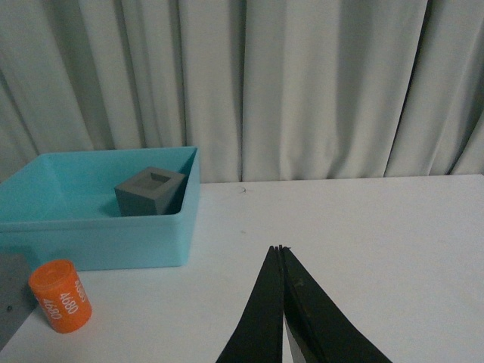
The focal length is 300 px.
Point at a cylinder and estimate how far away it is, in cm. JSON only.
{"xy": [60, 296], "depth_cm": 34.0}
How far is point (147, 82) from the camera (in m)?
0.556
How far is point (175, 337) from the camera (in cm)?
36.3
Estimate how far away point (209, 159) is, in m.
0.652
